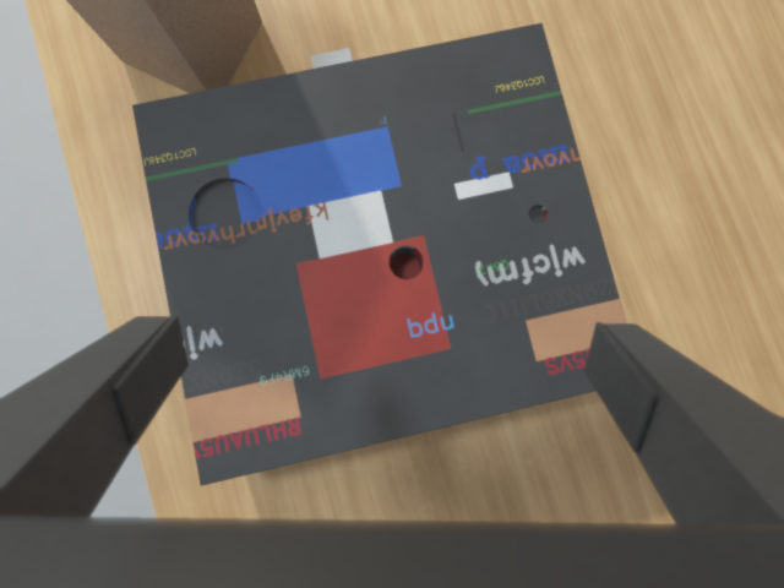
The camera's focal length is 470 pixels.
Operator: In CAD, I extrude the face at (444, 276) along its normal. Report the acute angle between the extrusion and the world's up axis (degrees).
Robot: About 0°.
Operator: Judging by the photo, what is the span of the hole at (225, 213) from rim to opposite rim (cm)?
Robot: About 3.6 cm.
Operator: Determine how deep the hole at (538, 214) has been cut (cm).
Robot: About 0.4 cm.
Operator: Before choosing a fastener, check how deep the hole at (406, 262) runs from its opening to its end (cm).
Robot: About 2.1 cm.
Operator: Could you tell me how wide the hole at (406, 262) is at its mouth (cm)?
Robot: About 1.7 cm.
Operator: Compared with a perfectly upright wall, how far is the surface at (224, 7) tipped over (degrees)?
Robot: About 0°.
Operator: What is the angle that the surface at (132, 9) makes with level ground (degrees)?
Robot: About 90°.
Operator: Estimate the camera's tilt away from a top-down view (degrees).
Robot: About 6°.
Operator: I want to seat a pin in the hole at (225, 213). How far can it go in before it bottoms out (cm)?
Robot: About 0.5 cm.
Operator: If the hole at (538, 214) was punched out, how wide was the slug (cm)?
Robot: About 1.0 cm.
